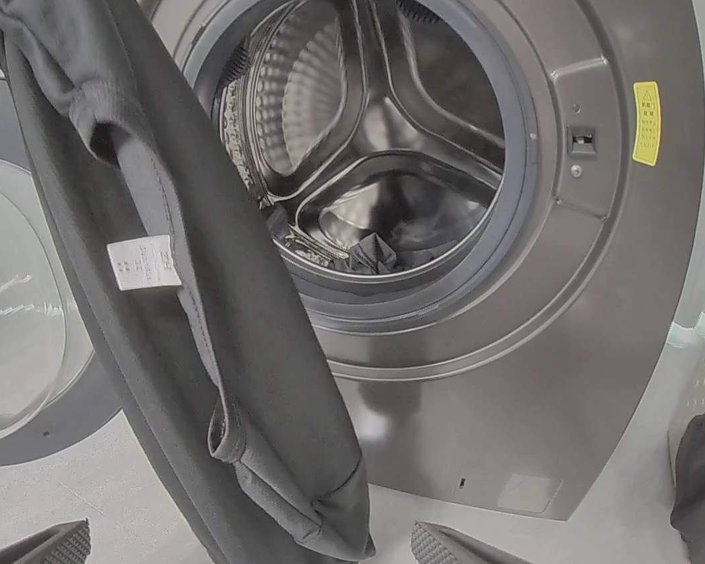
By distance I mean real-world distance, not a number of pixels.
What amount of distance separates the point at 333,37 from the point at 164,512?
2.745 feet

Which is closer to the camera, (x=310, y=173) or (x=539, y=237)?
(x=539, y=237)

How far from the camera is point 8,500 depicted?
414 mm

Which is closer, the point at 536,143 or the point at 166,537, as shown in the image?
the point at 536,143

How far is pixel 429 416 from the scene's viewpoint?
387 mm

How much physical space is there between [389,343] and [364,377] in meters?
0.055

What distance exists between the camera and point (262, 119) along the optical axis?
1.984 feet

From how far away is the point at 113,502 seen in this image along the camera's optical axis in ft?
1.506

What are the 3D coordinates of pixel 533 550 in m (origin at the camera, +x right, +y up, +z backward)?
(0.278, -0.340, -0.384)

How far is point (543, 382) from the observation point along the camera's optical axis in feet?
1.064

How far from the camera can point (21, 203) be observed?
0.240m

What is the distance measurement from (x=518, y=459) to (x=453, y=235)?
1.227 feet

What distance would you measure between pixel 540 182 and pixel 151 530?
27.15 inches

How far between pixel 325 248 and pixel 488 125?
0.344 metres

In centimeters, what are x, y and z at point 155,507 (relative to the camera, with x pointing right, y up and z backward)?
(-33.0, -39.8, -45.8)

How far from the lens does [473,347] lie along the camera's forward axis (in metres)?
0.339

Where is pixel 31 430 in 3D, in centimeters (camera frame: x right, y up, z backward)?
(-36.2, -16.2, -25.9)

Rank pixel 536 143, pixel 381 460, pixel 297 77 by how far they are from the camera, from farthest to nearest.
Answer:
pixel 297 77 → pixel 381 460 → pixel 536 143

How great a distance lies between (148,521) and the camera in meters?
0.430

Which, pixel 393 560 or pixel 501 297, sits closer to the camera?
pixel 501 297

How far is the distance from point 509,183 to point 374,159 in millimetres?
343

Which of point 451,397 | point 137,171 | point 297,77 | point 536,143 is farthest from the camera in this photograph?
point 297,77

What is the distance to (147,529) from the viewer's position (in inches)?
16.35
